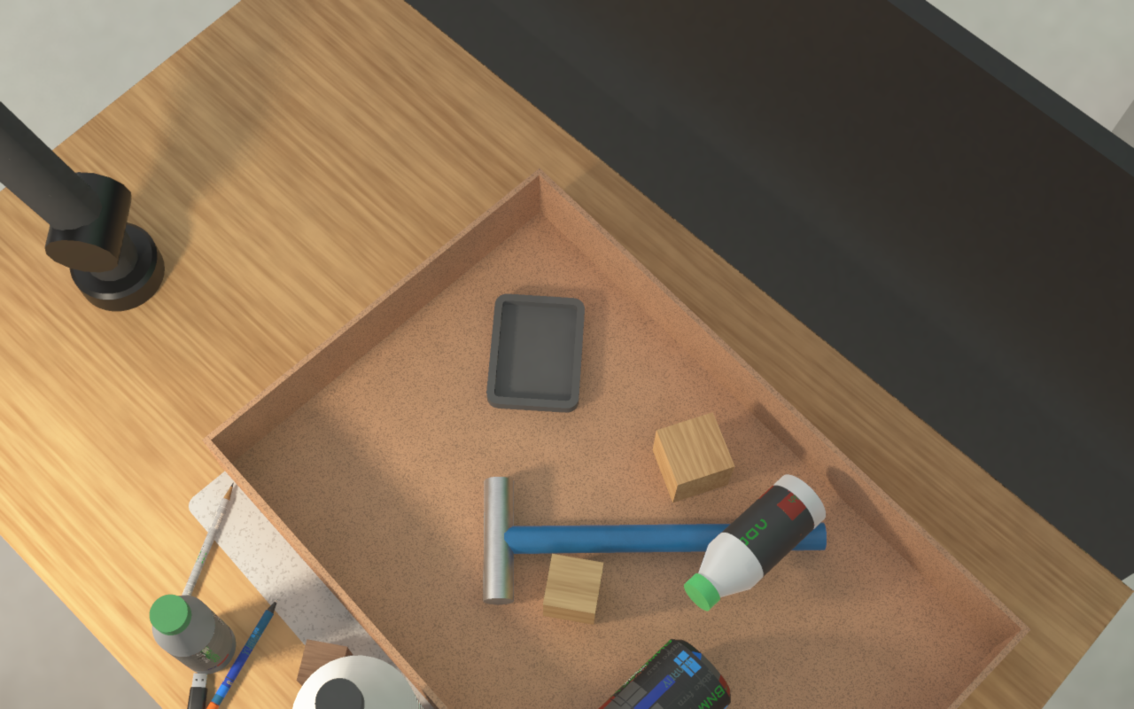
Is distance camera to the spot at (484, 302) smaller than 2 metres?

yes

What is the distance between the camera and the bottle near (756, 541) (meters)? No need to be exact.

1.2

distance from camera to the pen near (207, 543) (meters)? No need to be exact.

1.2

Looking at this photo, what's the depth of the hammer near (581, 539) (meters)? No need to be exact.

1.2

